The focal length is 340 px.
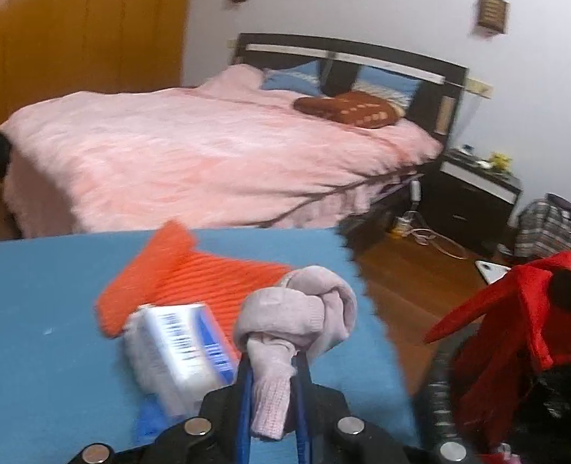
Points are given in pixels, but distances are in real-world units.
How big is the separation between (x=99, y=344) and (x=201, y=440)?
27.8 cm

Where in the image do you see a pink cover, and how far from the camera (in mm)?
[207, 150], 785 mm

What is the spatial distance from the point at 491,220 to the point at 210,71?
277.8cm

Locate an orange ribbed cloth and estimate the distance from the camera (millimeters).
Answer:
(185, 280), 304 millimeters

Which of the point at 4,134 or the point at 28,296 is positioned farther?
the point at 4,134

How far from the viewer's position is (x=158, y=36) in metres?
2.794

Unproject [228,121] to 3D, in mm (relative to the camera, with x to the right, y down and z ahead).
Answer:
(-206, -420, 1195)

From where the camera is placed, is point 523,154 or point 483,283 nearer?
point 483,283

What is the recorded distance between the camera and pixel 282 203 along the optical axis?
82.5 cm

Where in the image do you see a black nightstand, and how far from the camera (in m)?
(473, 189), 1.622 m

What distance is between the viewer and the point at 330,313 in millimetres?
120

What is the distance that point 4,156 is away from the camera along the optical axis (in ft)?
3.718

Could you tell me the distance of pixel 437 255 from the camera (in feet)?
5.287

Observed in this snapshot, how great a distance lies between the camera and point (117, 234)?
46.1 cm

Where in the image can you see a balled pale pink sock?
(300,318)

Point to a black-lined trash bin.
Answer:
[560,427]

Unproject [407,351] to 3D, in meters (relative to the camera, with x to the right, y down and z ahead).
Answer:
(0.407, 0.383, 0.998)

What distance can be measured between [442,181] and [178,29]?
2.967 metres

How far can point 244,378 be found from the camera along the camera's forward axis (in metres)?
0.097

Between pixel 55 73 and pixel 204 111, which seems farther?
pixel 55 73

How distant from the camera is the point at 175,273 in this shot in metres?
0.310

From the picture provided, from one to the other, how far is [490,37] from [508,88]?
13.71 inches
